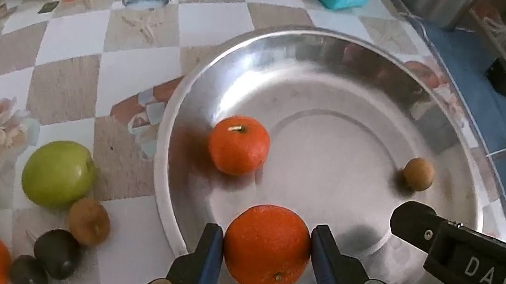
To widen the gap between the small tan fruit at (418, 173) and the small tangerine at (238, 145), which way in the picture should the small tan fruit at (418, 173) be slid, left or right?
A: right B: left
Answer: A
Cropping slivers off the image's lower edge, which object is lost sooner, the small tan fruit at (418, 173) or the orange at (267, 247)?
A: the small tan fruit B: the orange
Answer: B
If a plate must go to the left of both the small tangerine at (238, 145) and the small tan fruit at (418, 173) in the image, which one must it go beside, the small tan fruit at (418, 173) or the small tangerine at (238, 145)?
A: the small tan fruit B: the small tangerine
Answer: B
